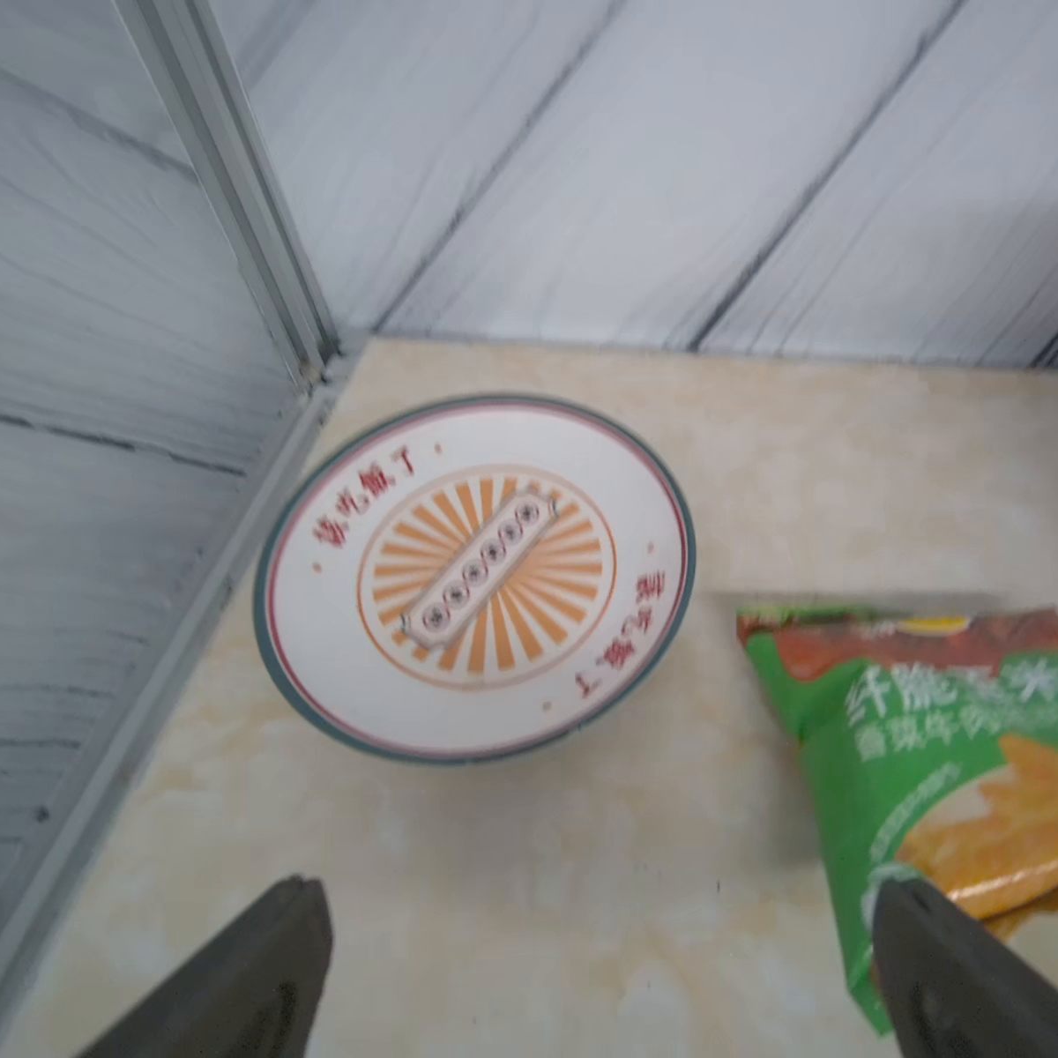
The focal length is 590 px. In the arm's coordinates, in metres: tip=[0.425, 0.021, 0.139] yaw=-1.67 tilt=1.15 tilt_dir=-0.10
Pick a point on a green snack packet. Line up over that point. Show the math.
Green snack packet: pixel (997, 779)
Where the gripper would land: (583, 986)
Gap right in the image ≈ 0.123 m
Gap up in the image ≈ 0.042 m
Image right, in the arm's axes = (cos(yaw), sin(yaw)) = (cos(-1.67), sin(-1.67)) = (-0.099, -0.995)
Image up, in the arm's axes = (-sin(yaw), cos(yaw)) = (0.995, -0.099)
Move = gap right × image right + gap up × image up = 0.123 × (-0.099, -0.995) + 0.042 × (0.995, -0.099) = (0.030, -0.127) m
New position = tip + move = (0.425, 0.021) + (0.030, -0.127) = (0.455, -0.106) m
Length of the move = √(0.030² + (-0.127)²) = 0.130 m
Lined up already (within 0.02 m)? 0.130 ≥ 0.02, so no
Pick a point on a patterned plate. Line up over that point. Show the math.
Patterned plate: pixel (474, 577)
Where the gripper would land: (583, 986)
Gap right in the image ≈ -0.049 m
Gap up in the image ≈ 0.148 m
Image right, in the arm's axes = (cos(yaw), sin(yaw)) = (cos(-1.67), sin(-1.67)) = (-0.099, -0.995)
Image up, in the arm's axes = (-sin(yaw), cos(yaw)) = (0.995, -0.099)
Move = gap right × image right + gap up × image up = -0.049 × (-0.099, -0.995) + 0.148 × (0.995, -0.099) = (0.152, 0.034) m
New position = tip + move = (0.425, 0.021) + (0.152, 0.034) = (0.577, 0.055) m
Length of the move = √(0.152² + 0.034²) = 0.156 m
Lined up already (within 0.02 m)? 0.156 ≥ 0.02, so no
